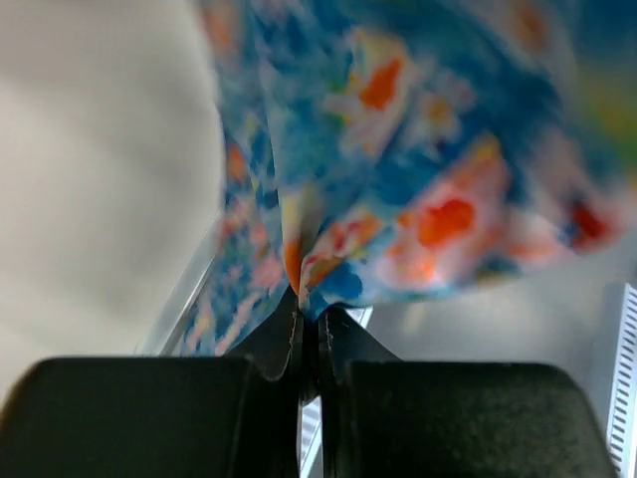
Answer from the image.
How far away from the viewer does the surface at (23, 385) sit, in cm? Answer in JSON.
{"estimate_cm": 3.2}
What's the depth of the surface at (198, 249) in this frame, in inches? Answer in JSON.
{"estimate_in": 12.7}
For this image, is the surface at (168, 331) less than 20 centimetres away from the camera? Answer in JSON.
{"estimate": false}
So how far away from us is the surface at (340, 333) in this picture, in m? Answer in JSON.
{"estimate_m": 0.095}
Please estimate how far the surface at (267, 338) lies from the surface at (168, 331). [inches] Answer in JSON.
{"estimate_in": 9.3}
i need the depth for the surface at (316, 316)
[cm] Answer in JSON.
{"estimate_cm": 11.6}
